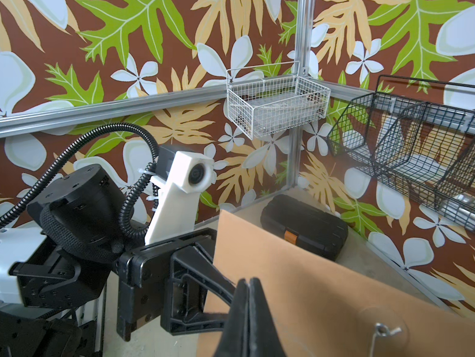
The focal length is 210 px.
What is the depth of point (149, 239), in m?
0.181
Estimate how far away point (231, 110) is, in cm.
60.6
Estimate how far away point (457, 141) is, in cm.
40.2
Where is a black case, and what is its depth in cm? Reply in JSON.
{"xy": [304, 228], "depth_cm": 60.7}
